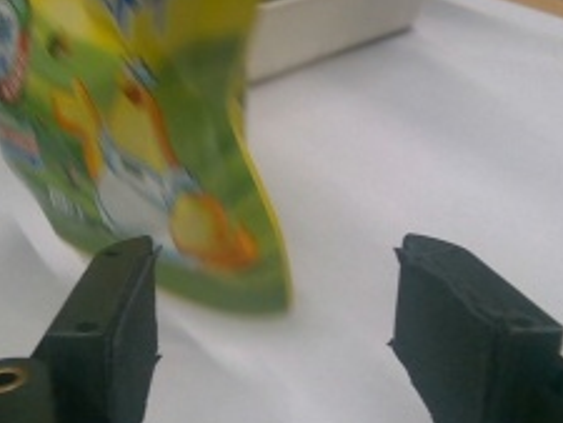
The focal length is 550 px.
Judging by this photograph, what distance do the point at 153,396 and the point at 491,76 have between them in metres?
0.293

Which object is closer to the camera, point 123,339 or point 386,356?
point 123,339

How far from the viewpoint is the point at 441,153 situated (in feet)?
0.973

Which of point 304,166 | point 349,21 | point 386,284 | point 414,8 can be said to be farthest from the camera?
point 414,8

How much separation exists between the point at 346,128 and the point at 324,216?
77 mm

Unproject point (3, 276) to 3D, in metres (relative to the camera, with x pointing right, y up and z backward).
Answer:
(-0.119, -0.028, -0.223)

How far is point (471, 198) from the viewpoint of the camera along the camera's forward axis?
0.269m

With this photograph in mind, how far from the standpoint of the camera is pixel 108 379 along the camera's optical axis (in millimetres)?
69

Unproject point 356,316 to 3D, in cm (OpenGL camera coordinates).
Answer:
(2.9, -4.1, -21.3)

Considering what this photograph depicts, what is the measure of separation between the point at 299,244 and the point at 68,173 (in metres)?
0.105

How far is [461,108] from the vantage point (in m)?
0.332

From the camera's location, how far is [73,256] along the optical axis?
23.3cm

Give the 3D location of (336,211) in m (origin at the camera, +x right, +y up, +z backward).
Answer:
(0.025, 0.000, -0.260)

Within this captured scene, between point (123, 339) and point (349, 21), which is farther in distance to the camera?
point (349, 21)

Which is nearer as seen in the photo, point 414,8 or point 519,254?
point 519,254

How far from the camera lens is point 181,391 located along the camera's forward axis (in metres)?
0.185

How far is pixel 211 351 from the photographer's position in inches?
7.81

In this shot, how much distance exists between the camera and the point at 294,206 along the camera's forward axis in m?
0.263

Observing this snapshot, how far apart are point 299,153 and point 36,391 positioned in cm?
24.2

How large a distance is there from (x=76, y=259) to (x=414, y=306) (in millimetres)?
176

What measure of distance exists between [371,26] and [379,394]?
27.2 cm

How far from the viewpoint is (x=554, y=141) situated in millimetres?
307

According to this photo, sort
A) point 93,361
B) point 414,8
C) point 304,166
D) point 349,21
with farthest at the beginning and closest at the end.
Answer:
point 414,8
point 349,21
point 304,166
point 93,361
